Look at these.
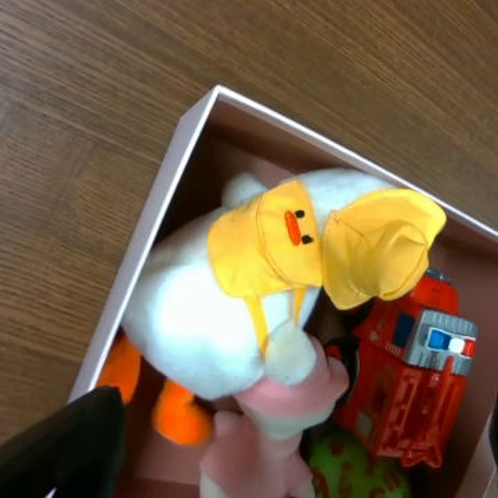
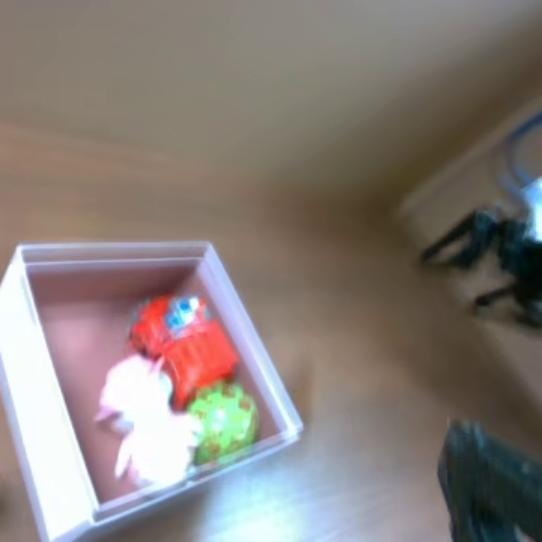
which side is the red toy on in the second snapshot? left
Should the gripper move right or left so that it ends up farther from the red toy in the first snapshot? left
